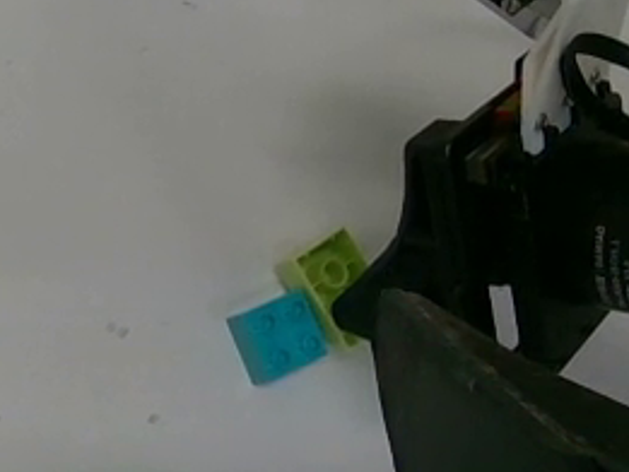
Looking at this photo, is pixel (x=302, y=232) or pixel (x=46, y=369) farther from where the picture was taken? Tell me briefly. The farther one is pixel (x=302, y=232).
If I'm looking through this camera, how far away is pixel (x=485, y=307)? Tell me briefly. 34.3cm or so.
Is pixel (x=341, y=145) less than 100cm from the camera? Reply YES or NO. YES.
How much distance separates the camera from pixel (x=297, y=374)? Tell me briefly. Roughly 43.1cm.
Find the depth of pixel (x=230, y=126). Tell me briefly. It's 44.1cm away.
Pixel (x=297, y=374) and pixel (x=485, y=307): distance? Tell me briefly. About 11.7cm apart.
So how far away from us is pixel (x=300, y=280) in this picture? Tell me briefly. That's 42.0cm.
